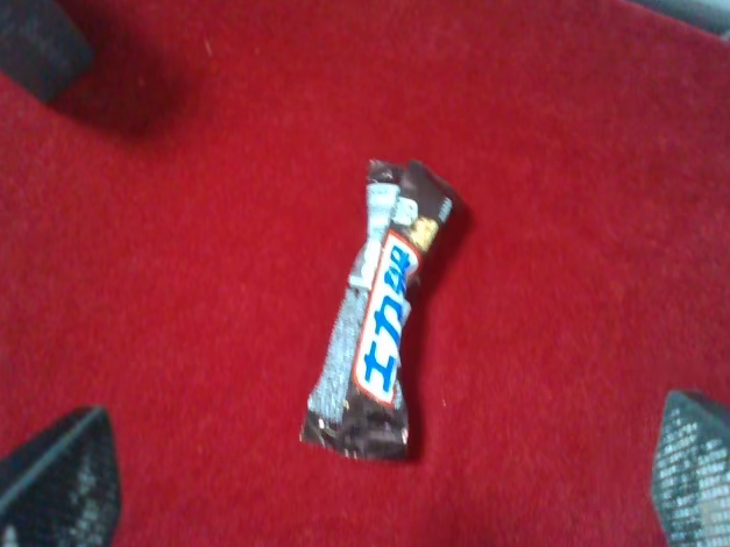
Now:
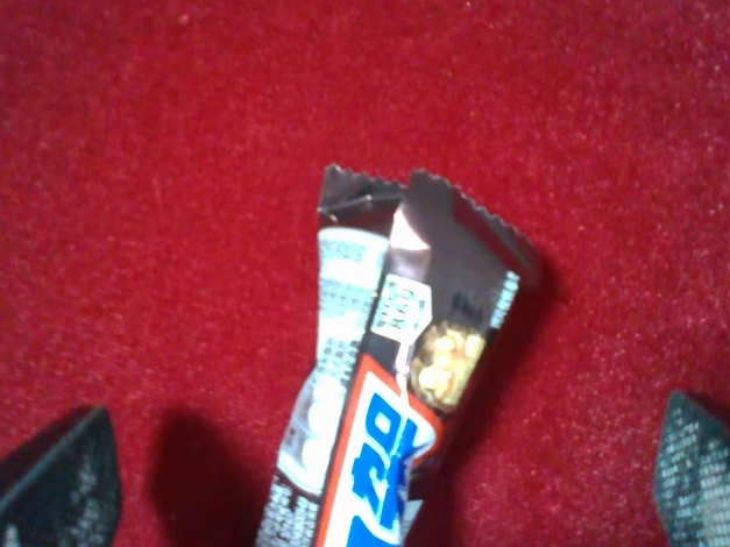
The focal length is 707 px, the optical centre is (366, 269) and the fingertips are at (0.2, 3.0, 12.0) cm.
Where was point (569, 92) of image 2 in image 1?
[476, 136]
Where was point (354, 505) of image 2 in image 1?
[385, 291]
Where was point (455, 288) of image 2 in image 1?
[426, 203]
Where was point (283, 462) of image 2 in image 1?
[352, 280]
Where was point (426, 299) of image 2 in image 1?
[415, 207]
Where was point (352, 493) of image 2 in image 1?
[384, 285]
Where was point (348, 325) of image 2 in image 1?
[383, 219]
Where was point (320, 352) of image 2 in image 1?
[370, 231]
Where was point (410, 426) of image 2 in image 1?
[408, 257]
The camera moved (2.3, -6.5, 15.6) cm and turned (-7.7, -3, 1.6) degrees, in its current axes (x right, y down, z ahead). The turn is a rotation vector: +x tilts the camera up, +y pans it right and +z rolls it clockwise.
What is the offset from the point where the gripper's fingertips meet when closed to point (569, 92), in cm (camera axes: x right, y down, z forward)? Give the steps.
Match in image 1: (476, 136)
Lens distortion: small
With the camera's turn undone = (476, 136) rotated by (7.7, 3, -1.6) degrees = (514, 29)
Parallax in y = 29 - 92 = -63 px
Pixels from centre = 29 - 269 = -240 px
Depth = (focal length * move down - pixels from centre * move ahead) / parallax = (707 * (-6.5) - (-240) * 15.6) / (-63) = (-4595.5 - (-3744)) / (-63) = -851.5 / (-63) = 13.5 cm
Right of the camera = (x - centre x) * depth / focal length = (569 - 366) * 13.5 / 707 = 3.9 cm
Down from the camera = (y - centre y) * depth / focal length = (92 - 269) * 13.5 / 707 = -3.4 cm
From the fingertips = (right, down, depth) - fingertips = (3.9, -3.4, 13.5) - (0.2, 3.0, 12.0) = (3.7, -6.4, 1.5) cm
Between the fingers? no
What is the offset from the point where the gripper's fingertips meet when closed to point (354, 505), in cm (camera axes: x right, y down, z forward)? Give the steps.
Match in image 1: (385, 291)
Lens distortion: small
With the camera's turn undone = (385, 291) rotated by (7.7, 3, -1.6) degrees = (422, 195)
Parallax in y = 195 - 505 = -310 px
Pixels from centre = 195 - 269 = -74 px
Depth = (focal length * move down - pixels from centre * move ahead) / parallax = (707 * (-6.5) - (-74) * 15.6) / (-310) = (-4595.5 - (-1154.4)) / (-310) = -3441.1 / (-310) = 11.1 cm
Right of the camera = (x - centre x) * depth / focal length = (354 - 366) * 11.1 / 707 = -0.2 cm
Down from the camera = (y - centre y) * depth / focal length = (505 - 269) * 11.1 / 707 = 3.7 cm
From the fingertips = (right, down, depth) - fingertips = (-0.2, 3.7, 11.1) - (0.2, 3.0, 12.0) = (-0.4, 0.7, -0.9) cm
Between the fingers? yes
